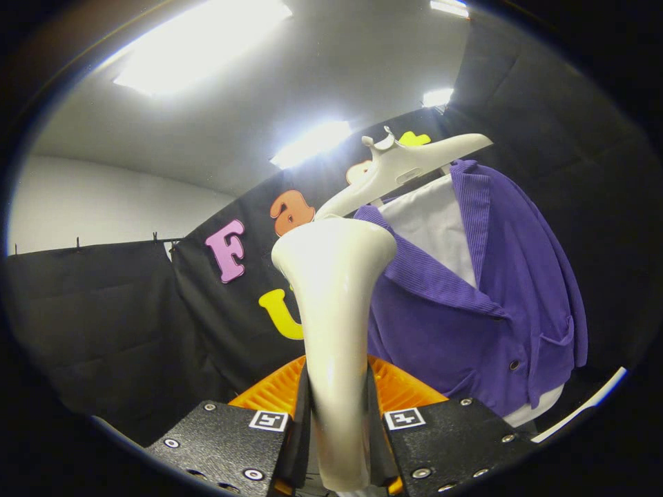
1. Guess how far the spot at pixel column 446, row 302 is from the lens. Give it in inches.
10.9 inches
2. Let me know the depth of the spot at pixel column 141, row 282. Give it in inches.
35.3 inches
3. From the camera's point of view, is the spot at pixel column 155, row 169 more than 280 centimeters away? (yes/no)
no
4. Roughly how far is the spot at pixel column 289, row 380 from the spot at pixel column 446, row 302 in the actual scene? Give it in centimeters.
25.7 centimeters
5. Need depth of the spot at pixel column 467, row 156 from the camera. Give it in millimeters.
335 millimeters
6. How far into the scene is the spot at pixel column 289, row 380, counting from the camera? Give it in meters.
0.096 meters
